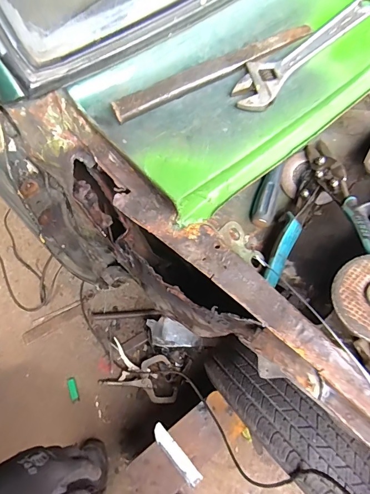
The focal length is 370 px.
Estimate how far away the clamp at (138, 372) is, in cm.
122.1
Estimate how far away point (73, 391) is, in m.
1.23
